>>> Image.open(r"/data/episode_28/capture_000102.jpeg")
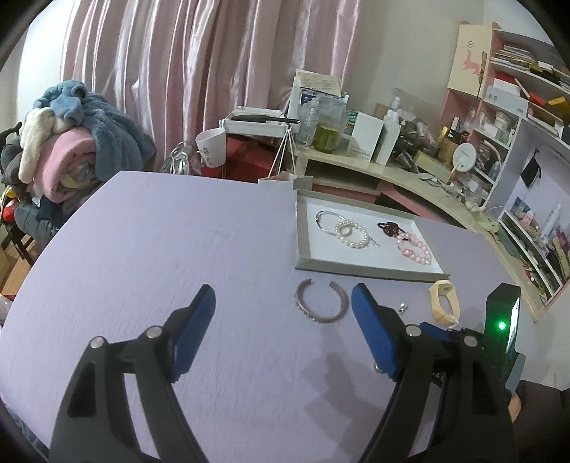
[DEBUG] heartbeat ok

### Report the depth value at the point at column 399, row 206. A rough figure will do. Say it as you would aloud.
ninety centimetres

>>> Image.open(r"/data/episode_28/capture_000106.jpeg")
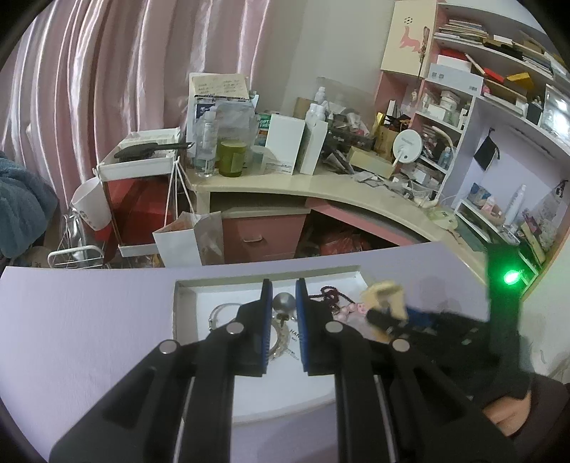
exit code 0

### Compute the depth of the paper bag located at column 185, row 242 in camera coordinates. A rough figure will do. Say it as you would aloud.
fifty-one centimetres

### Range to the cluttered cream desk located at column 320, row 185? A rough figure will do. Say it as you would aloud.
seventy-one centimetres

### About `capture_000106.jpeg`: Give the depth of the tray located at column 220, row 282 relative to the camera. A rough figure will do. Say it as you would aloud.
twenty-nine centimetres

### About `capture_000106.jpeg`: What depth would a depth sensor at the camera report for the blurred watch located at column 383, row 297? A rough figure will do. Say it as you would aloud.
twenty-one centimetres

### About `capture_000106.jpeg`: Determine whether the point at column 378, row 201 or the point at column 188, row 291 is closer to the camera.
the point at column 188, row 291

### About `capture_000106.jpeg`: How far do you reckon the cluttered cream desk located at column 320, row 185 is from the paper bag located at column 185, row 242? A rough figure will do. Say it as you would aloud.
forty-six centimetres

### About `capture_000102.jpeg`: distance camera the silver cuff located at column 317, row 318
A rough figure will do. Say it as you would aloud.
twenty-five centimetres

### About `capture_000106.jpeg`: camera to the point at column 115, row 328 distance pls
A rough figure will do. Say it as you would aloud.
twenty centimetres

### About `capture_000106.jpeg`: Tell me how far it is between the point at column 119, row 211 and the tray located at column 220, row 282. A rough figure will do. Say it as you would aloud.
forty-one centimetres

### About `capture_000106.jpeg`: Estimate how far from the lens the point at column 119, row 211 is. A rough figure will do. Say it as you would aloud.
forty-six centimetres

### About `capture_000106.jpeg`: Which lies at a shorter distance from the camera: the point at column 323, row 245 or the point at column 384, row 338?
the point at column 384, row 338

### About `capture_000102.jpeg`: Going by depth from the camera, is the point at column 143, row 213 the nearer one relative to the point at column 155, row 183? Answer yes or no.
yes

